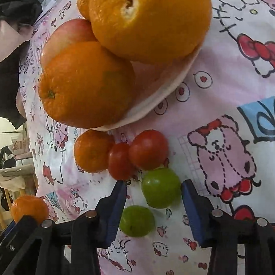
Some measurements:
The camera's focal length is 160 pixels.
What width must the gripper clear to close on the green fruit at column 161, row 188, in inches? 1.2
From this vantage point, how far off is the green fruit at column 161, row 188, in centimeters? 11.2
